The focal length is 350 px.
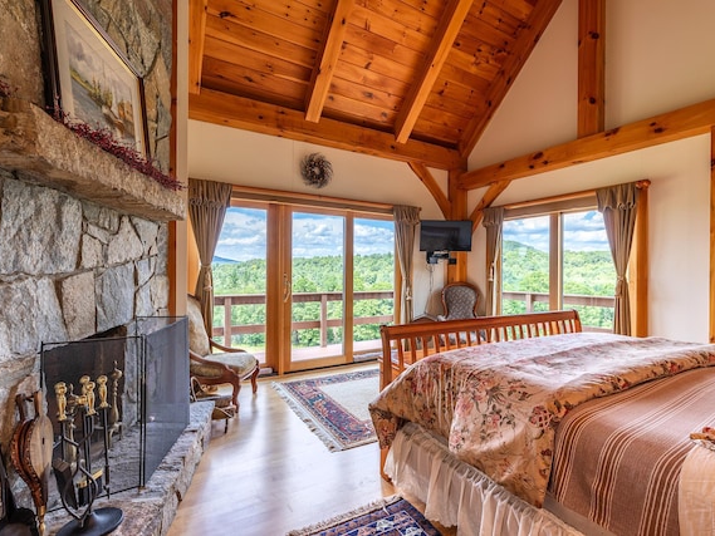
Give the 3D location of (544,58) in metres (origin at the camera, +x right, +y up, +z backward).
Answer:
(2.24, 2.50, -4.05)

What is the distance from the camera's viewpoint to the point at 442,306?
5.13m

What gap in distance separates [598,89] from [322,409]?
420cm

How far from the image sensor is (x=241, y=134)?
153 inches

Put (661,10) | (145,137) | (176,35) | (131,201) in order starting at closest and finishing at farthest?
(131,201), (145,137), (176,35), (661,10)

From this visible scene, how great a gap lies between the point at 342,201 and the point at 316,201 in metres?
0.35

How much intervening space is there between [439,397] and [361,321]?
302 centimetres

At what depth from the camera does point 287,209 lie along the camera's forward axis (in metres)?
4.06

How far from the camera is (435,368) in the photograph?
1.71 m

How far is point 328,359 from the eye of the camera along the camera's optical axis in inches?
172

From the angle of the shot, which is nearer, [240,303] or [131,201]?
[131,201]

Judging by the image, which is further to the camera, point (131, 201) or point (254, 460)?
point (254, 460)

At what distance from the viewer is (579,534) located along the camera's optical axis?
3.63ft

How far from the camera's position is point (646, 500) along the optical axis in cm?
91

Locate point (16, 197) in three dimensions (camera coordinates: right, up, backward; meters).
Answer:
(-1.04, 0.22, -1.12)

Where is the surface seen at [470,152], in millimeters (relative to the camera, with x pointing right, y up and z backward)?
(1692, 1715, -5097)

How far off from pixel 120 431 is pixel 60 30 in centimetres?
176

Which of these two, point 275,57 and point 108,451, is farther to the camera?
point 275,57

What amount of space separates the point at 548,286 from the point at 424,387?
3.11 m

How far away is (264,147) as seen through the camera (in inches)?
157

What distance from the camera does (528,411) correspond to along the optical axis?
123cm

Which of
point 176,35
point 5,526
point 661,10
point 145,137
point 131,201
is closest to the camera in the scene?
point 5,526

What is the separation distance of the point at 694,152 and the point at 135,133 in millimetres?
4246
